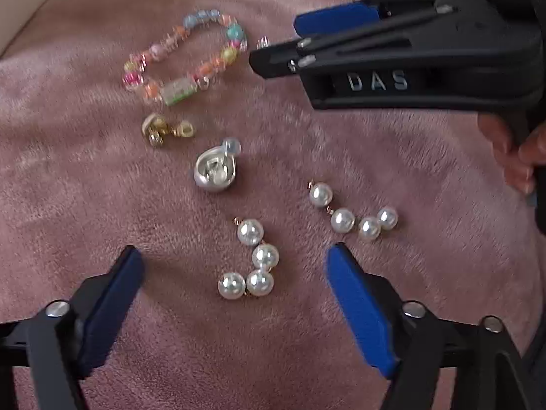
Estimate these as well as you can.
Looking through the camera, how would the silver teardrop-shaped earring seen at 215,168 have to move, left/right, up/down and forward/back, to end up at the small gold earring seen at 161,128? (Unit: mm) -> left by 28, up by 20, forward by 8
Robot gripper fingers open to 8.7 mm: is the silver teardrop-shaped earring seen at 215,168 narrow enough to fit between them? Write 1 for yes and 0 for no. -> 0
